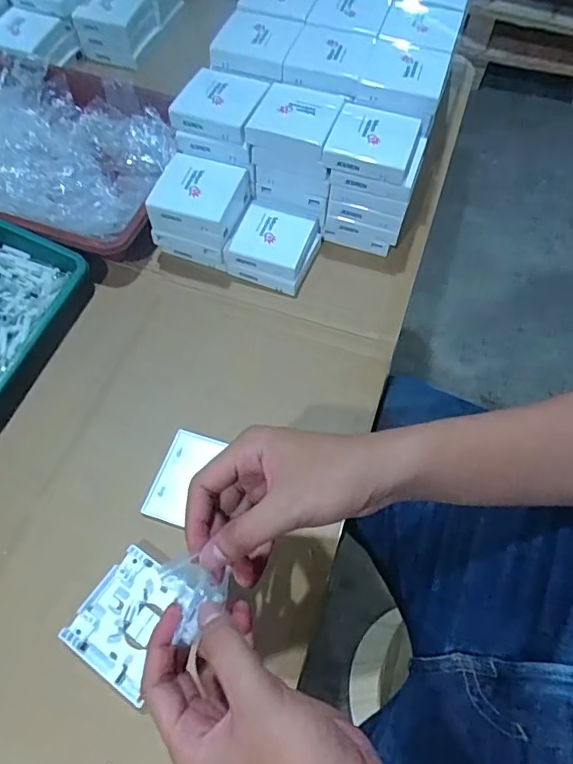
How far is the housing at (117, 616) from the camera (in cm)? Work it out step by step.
Edges: (161, 562), (82, 660)
True span: about 10.3 cm
Span in pixels = sqrt((161 - 82)^2 + (660 - 562)^2) = 126 px
Focal length: about 510 px
Depth = focal length * true span / span in pixels = 510 * 10.3 / 126 = 41.7 cm
